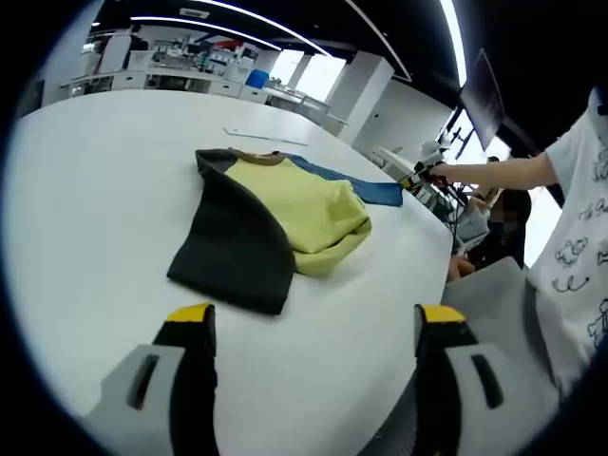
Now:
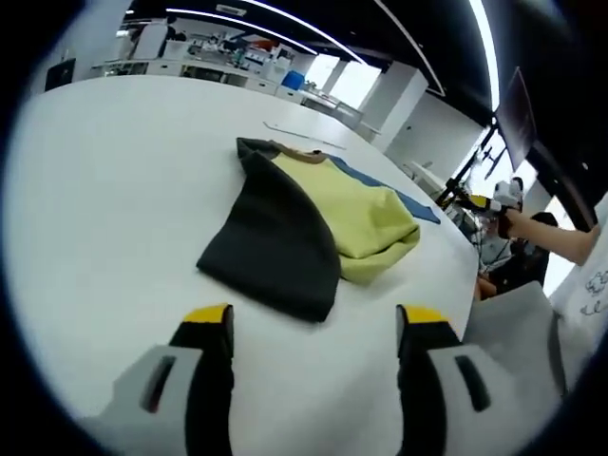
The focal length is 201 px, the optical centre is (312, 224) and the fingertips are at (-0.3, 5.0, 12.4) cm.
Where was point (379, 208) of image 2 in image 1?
[334, 203]
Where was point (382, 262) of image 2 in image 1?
[335, 255]
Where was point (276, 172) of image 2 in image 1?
[230, 183]
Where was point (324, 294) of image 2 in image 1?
[279, 289]
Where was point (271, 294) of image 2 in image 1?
[234, 295]
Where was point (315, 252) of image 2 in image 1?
[270, 252]
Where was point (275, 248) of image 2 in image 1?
[234, 253]
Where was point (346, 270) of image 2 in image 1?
[300, 265]
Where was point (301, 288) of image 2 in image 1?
[258, 286]
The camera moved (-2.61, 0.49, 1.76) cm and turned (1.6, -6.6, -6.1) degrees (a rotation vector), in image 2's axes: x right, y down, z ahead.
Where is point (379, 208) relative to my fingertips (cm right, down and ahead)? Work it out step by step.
Match in image 1: (334, 203)
Lens distortion: too large to triangulate
Depth ~ 27.1 cm
Right of the camera ~ 9.4 cm
Down from the camera ~ -2.2 cm
From the fingertips = (right, down, depth) - fingertips = (9.4, -2.2, 27.1) - (-0.3, 5.0, 12.4) = (9.7, -7.2, 14.7) cm
Between the fingers? no
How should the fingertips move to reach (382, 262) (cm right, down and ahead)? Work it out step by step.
Match in image 1: (335, 255)
Lens distortion: too large to triangulate
Depth ~ 18.9 cm
Right of the camera ~ 6.9 cm
Down from the camera ~ 3.8 cm
From the fingertips = (right, down, depth) - fingertips = (6.9, 3.8, 18.9) - (-0.3, 5.0, 12.4) = (7.2, -1.2, 6.5) cm
Between the fingers? no
